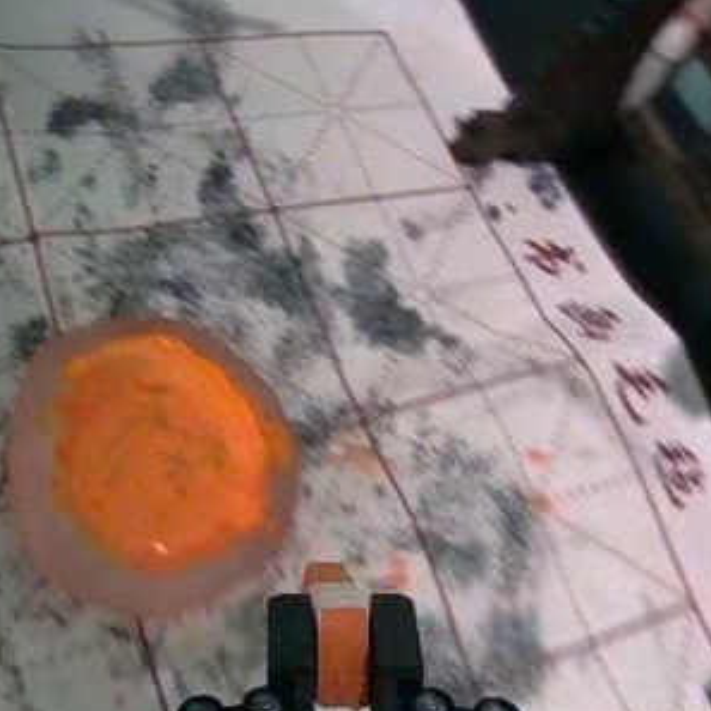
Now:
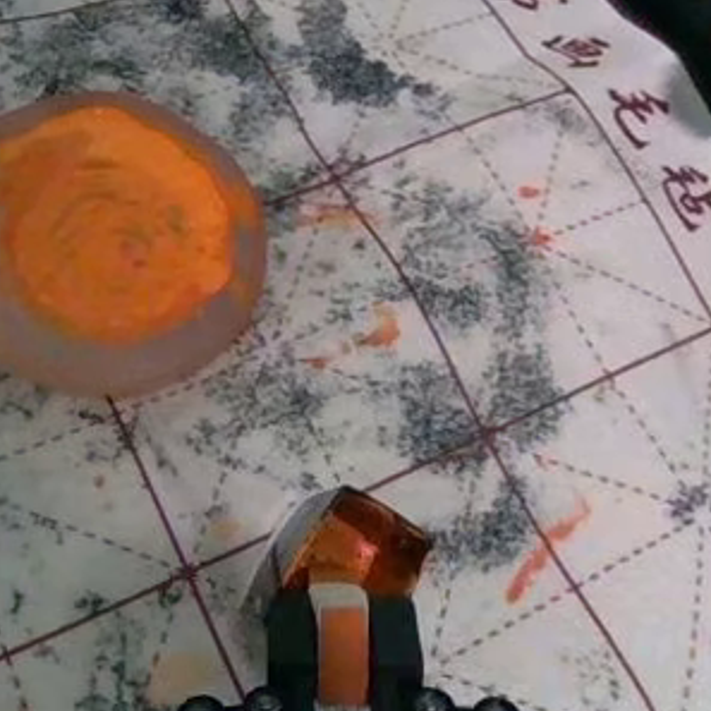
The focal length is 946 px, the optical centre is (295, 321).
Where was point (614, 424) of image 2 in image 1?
[593, 692]
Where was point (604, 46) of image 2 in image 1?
[614, 320]
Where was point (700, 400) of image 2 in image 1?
[673, 677]
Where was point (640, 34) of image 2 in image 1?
[648, 313]
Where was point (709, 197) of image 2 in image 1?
[697, 477]
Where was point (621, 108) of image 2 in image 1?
[624, 382]
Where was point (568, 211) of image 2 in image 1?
[569, 478]
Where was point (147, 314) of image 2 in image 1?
[184, 544]
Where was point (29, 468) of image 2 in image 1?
[57, 678]
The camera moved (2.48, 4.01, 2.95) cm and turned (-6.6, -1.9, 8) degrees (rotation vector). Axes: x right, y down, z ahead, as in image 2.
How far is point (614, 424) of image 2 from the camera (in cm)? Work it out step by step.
Same point in image 1: (593, 692)
Lens distortion: small
With the camera's turn undone = (593, 692) rotated by (6.6, 1.9, -8) degrees = (657, 530)
Disparity in y = 530 - 424 = 106 px
Pixels from centre = 530 - 321 = 209 px
Depth = (focal length * move down - pixels from centre * move ahead) / disparity = (946 * 4.01 - 209 * 2.95) / 106 = (3793.46 - 616.55) / 106 = 3176.91 / 106 = 30.0 cm
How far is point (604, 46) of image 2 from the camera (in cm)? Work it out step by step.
Same point in image 1: (614, 320)
Lens distortion: small
With the camera's turn undone = (614, 320) rotated by (6.6, 1.9, -8) degrees = (642, 162)
Disparity in y = 162 - 46 = 116 px
Pixels from centre = 162 - 321 = -159 px
Depth = (focal length * move down - pixels from centre * move ahead) / disparity = (946 * 4.01 - (-159) * 2.95) / 116 = (3793.46 - (-469.05)) / 116 = 4262.51 / 116 = 36.7 cm
